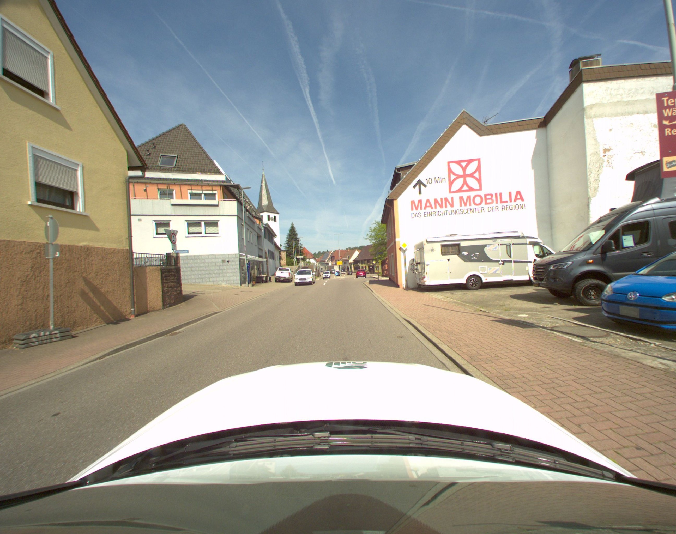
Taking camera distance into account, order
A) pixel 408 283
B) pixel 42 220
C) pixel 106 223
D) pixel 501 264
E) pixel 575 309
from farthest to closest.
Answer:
pixel 408 283 → pixel 501 264 → pixel 106 223 → pixel 42 220 → pixel 575 309

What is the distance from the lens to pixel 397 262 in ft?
52.2

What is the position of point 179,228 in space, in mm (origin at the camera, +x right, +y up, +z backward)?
(-12623, 2869, -19582)

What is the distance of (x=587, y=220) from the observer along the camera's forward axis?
8189 mm

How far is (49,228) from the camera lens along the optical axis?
6486 millimetres

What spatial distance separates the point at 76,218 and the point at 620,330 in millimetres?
13161

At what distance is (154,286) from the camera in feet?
32.7

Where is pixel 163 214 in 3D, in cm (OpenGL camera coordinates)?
(-1361, 378, -1920)

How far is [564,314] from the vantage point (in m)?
6.20

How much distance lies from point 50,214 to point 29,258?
4.05 feet

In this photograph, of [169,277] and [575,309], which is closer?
[575,309]

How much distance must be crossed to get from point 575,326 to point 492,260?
882 cm

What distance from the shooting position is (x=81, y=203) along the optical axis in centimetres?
744

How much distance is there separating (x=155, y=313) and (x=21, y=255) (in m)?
4.39

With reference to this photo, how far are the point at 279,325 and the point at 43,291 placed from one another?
5.82m

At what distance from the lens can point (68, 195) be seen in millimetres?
7331

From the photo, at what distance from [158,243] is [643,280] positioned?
2428cm

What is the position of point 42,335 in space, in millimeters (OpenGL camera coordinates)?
(-6910, -1588, -5812)

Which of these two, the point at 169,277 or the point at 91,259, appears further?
the point at 169,277

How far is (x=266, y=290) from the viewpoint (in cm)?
1948

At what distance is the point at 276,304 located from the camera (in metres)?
11.3

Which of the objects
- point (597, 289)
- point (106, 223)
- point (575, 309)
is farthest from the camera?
point (106, 223)

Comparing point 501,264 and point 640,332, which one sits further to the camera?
point 501,264
